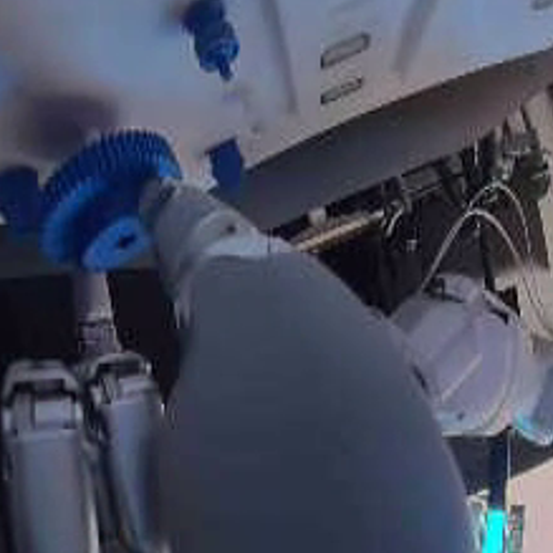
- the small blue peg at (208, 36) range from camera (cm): 9.6
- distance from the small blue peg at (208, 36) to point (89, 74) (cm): 4.1
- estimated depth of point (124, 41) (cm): 9.3
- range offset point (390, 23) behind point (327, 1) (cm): 2.8
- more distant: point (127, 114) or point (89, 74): point (127, 114)
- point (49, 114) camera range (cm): 10.1
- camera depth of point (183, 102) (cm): 14.2
